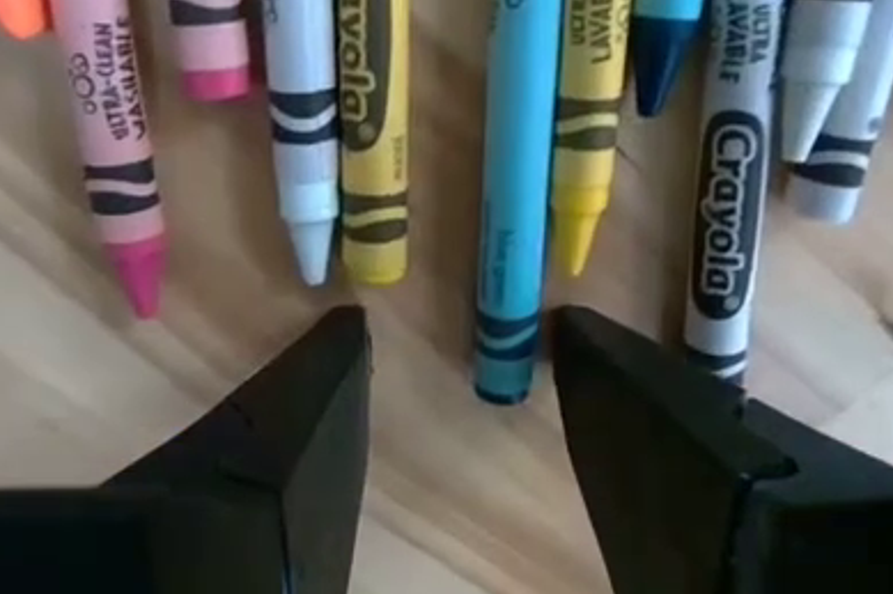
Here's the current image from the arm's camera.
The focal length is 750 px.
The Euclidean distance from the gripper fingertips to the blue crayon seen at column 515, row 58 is 4.1 centimetres.
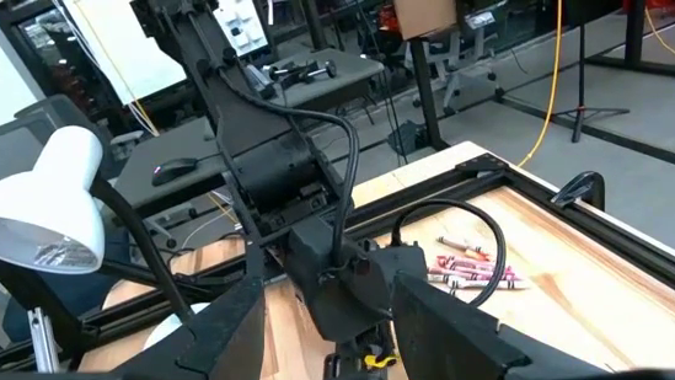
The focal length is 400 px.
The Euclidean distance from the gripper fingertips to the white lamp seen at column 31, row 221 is 33.1 centimetres.
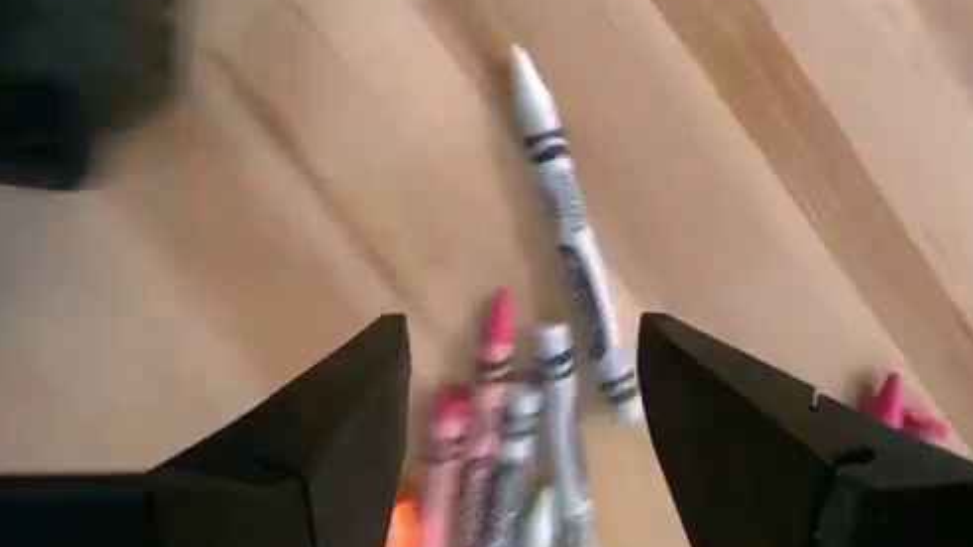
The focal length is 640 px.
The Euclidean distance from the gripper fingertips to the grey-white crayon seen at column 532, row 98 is 6.2 centimetres.
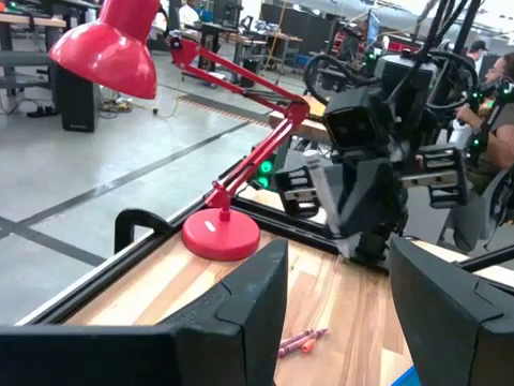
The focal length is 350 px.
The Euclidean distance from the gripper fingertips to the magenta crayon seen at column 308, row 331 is 44.8 centimetres.
